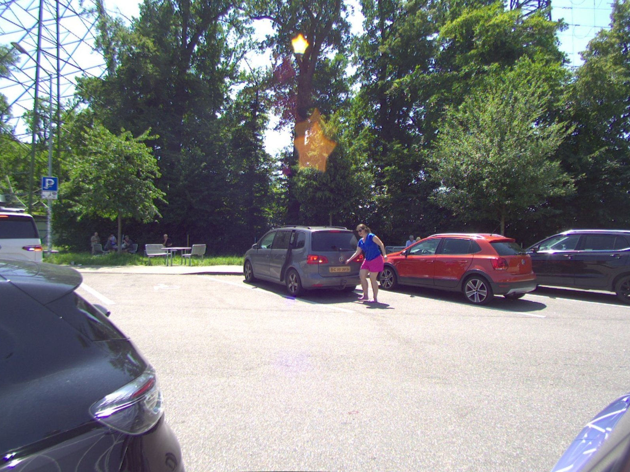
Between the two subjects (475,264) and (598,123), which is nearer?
(475,264)

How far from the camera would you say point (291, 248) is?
963 cm

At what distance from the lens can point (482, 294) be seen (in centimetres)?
856

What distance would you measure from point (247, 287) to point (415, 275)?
4.27m

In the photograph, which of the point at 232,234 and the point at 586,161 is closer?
the point at 586,161

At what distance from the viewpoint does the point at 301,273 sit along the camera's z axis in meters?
8.90

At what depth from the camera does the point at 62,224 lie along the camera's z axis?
1147 inches

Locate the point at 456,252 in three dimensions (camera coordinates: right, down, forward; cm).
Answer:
(313, 35, 898)

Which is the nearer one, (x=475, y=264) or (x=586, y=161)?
(x=475, y=264)

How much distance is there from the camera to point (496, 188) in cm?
1799

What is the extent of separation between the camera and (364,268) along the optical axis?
8762 millimetres

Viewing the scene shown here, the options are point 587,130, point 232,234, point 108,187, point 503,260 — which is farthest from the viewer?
point 232,234

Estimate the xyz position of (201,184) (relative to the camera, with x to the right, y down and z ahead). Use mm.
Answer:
(-7896, -3440, 26600)

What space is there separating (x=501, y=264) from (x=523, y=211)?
11.7 meters

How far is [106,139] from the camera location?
673 inches

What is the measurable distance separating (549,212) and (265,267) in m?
14.3

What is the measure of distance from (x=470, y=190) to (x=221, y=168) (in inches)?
659

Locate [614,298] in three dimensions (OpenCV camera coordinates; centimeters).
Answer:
(678, 137, 945)

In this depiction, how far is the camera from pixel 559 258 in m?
9.95

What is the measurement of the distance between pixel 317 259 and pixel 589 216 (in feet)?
61.0

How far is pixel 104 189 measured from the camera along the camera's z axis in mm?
16279

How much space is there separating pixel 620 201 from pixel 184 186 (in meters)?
24.8

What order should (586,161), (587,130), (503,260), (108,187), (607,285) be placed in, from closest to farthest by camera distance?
1. (503,260)
2. (607,285)
3. (108,187)
4. (586,161)
5. (587,130)
